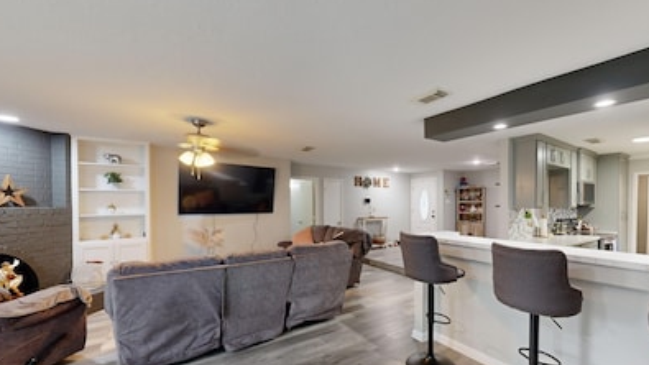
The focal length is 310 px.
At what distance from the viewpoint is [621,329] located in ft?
5.00

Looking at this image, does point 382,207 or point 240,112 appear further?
point 382,207

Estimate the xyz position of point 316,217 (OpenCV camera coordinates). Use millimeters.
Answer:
(-41, 937, 7829)

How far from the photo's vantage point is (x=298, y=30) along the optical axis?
5.72 feet

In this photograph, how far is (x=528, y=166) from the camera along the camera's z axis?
359 centimetres

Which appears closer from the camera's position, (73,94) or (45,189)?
(73,94)

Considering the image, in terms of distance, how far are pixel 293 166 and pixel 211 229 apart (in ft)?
7.69

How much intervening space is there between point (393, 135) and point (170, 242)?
412 centimetres

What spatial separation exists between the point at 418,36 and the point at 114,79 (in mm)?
2218

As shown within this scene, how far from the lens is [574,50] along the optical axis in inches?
66.5

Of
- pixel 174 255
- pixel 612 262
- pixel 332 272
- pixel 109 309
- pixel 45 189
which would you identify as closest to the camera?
pixel 612 262

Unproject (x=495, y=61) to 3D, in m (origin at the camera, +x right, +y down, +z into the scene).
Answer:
(1.13, -0.76, 1.92)

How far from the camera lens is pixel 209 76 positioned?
2.47m

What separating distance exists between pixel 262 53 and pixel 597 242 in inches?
189

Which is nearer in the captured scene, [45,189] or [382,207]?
[45,189]

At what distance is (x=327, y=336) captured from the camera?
301 centimetres

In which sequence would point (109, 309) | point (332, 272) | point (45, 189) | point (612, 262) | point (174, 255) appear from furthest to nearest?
point (174, 255) > point (45, 189) > point (332, 272) > point (109, 309) > point (612, 262)

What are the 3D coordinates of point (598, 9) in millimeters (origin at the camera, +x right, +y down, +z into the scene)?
(1284, -793, 1322)

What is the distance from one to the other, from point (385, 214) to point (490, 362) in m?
6.62

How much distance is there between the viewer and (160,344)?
2.59 m

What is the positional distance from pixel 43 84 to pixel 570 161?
5.78 metres

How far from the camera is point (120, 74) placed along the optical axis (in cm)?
254

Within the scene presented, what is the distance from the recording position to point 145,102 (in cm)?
318
